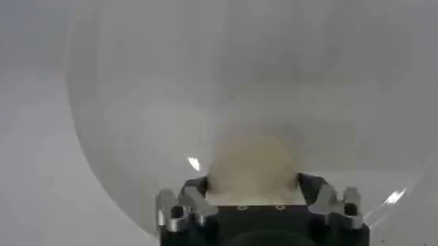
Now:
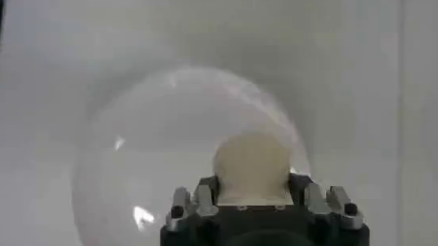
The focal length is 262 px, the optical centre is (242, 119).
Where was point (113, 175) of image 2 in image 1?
[131, 87]
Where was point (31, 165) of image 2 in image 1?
[19, 80]
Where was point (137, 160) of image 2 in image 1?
[164, 65]
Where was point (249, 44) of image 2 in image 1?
out of view
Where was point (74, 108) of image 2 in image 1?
out of view
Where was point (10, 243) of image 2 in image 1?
[12, 183]
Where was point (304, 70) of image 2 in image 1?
out of view
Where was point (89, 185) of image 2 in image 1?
[97, 103]
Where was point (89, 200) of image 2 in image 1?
[99, 124]
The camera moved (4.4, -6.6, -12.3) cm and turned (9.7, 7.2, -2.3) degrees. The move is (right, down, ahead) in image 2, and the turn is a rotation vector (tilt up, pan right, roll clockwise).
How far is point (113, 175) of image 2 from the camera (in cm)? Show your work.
Same point in image 1: (131, 87)
Lens distortion: small
Corrected for the turn = (131, 87) rotated by (-9.7, -7.2, 2.3) degrees = (91, 126)
Disparity in y = 126 - 175 = -49 px
Pixels from centre = 126 - 119 = 7 px
Depth = (focal length * move down - pixels from centre * move ahead) / disparity = (262 * (-6.6) - 7 * (-12.3)) / (-49) = (-1729.2 - (-86.1)) / (-49) = -1643.1 / (-49) = 33.5 cm
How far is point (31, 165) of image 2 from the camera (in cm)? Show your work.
Same point in image 1: (19, 80)
Lens distortion: small
Corrected for the turn = (19, 80) rotated by (-9.7, -7.2, 2.3) degrees = (-40, 112)
Disparity in x = -40 - 31 = -71 px
Pixels from centre = -40 - 242 = -282 px
Depth = (focal length * move right - pixels from centre * move ahead) / disparity = (262 * 4.4 - (-282) * (-12.3)) / (-71) = (1152.8 - 3468.6) / (-71) = -2315.8 / (-71) = 32.6 cm
